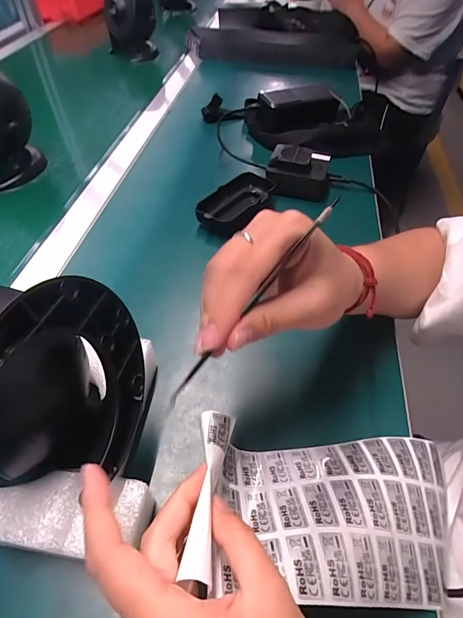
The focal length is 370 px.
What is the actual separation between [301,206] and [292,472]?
341 mm

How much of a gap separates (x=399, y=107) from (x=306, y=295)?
4.104 ft

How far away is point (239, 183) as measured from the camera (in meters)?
0.479

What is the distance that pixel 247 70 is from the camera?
2.593ft

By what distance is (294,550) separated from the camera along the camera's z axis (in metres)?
0.203

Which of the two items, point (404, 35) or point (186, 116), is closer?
point (186, 116)

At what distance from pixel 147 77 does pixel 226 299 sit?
3.008 feet

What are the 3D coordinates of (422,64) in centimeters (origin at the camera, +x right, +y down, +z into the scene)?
(55.7, -71.3, 107.4)

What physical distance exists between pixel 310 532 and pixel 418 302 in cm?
22.2

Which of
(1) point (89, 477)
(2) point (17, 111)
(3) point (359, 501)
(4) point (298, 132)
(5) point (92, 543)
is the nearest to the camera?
(5) point (92, 543)

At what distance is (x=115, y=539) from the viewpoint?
6.22 inches

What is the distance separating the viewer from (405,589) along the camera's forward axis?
0.214 meters

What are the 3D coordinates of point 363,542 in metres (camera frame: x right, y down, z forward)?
(0.077, 0.136, 0.215)

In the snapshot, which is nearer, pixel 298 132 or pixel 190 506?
pixel 190 506

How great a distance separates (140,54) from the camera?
0.841 metres

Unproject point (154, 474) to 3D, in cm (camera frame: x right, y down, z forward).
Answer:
(-5.5, 11.9, 26.7)

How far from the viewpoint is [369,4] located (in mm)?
1216

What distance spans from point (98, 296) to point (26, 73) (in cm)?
117.1

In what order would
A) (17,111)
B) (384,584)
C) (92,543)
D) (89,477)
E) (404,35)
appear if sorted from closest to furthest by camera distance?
(92,543) → (89,477) → (384,584) → (17,111) → (404,35)

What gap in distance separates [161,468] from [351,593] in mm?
140

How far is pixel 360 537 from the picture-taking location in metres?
0.217

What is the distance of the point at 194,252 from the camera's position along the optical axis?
1.376 feet

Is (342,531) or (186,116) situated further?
(186,116)
